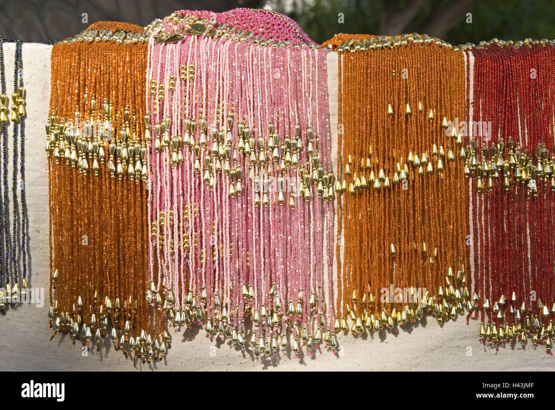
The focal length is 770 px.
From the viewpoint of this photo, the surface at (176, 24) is 83.0 cm away.
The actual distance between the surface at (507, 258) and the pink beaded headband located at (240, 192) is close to 28.8 cm.
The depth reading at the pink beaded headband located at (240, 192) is 79.4 cm.
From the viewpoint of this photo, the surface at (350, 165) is 81.3 cm away.
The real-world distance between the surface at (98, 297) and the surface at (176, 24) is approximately 30.2 cm.
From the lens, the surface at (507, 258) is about 81.0 cm away.
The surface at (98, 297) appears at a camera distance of 79.5 cm.
